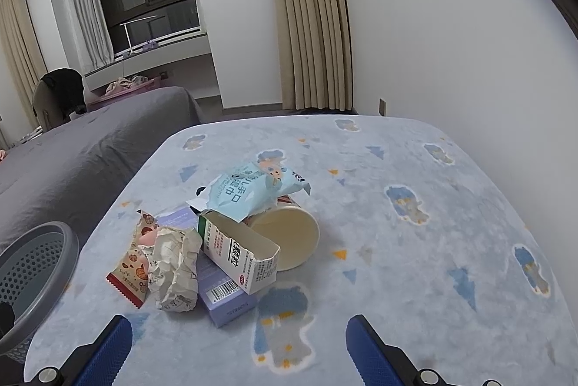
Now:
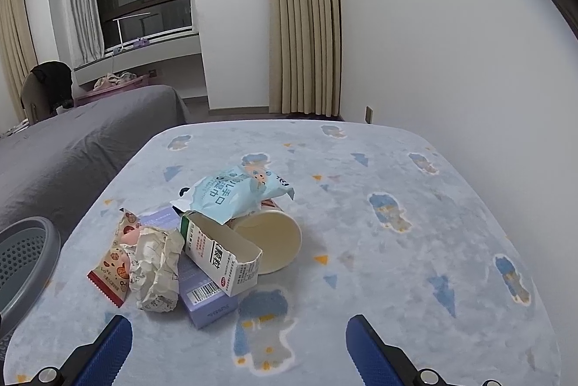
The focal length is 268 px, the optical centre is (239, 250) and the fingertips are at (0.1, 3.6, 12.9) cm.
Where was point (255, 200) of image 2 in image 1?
[271, 197]
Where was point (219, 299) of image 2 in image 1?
[238, 297]
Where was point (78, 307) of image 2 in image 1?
[96, 309]
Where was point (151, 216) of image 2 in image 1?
[168, 217]
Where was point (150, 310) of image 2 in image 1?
[169, 309]
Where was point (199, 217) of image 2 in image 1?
[216, 216]
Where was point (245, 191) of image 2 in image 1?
[260, 188]
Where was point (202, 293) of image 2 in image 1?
[221, 291]
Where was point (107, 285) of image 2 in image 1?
[127, 286]
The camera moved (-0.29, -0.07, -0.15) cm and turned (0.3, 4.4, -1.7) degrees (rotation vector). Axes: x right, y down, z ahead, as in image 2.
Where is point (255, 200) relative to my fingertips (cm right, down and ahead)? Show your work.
Match in image 1: (271, 197)
Lens distortion: small
Without the rotation = (271, 197) rotated by (-0.3, -4.4, 1.7) degrees = (252, 199)
Parallax in x = 252 - 255 = -3 px, too small to triangulate
Depth ≈ 21.3 cm
Right of the camera = (x - centre x) · depth / focal length = (255 - 239) · 21.3 / 268 = 1.3 cm
Down from the camera = (y - centre y) · depth / focal length = (200 - 250) · 21.3 / 268 = -4.0 cm
Offset = (right, down, depth) - fingertips = (1.3, -4.0, 21.3) - (0.1, 3.6, 12.9) = (1.2, -7.6, 8.4) cm
Would closing now pinch that exact spot? no
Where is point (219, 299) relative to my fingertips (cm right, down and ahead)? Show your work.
Match in image 1: (238, 297)
Lens distortion: small
Without the rotation = (238, 297) rotated by (-0.3, -4.4, 1.7) degrees = (216, 298)
Parallax in x = 216 - 219 = -3 px, too small to triangulate
Depth ≈ 21.9 cm
Right of the camera = (x - centre x) · depth / focal length = (219 - 239) · 21.9 / 268 = -1.6 cm
Down from the camera = (y - centre y) · depth / focal length = (299 - 250) · 21.9 / 268 = 4.0 cm
Offset = (right, down, depth) - fingertips = (-1.6, 4.0, 21.9) - (0.1, 3.6, 12.9) = (-1.7, 0.4, 9.0) cm
Would closing now pinch that exact spot? no
